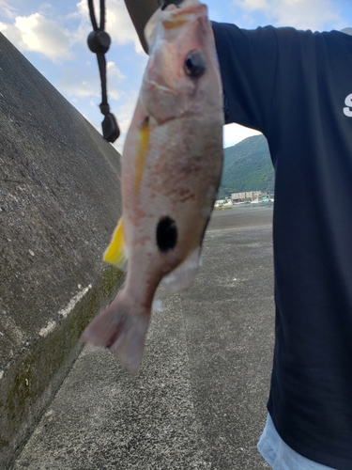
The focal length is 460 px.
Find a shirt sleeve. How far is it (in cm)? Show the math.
Pixel: (247, 72)
Edge pixels: (242, 29), (252, 128)
Size in pixels = √((252 - 242)² + (128 - 29)²) = 100 px
Real size ≈ 17.0 cm
Depth = focal length × real size / size in pixels = 460 × 17.0 / 100 = 78.2 cm
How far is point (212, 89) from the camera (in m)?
0.580
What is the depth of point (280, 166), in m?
0.802
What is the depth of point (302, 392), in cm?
75.4
